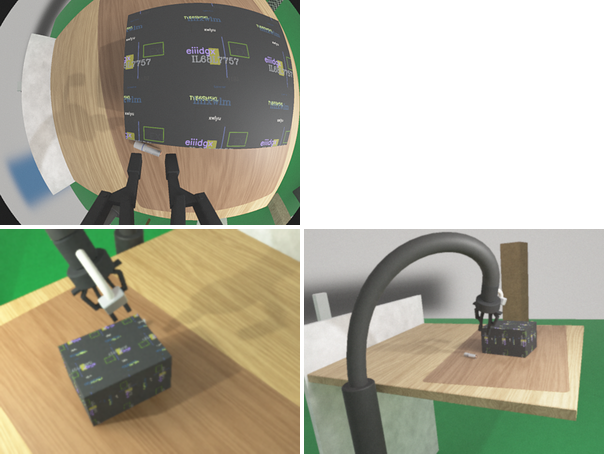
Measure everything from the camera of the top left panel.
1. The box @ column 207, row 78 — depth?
About 6.3 centimeters.
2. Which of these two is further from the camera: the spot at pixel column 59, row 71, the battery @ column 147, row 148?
That's the spot at pixel column 59, row 71.
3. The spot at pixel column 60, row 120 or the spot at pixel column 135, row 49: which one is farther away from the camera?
That would be the spot at pixel column 60, row 120.
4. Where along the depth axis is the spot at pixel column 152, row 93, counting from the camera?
The depth is 7.9 centimeters.
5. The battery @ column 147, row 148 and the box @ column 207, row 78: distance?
It comes to 15.3 centimeters.
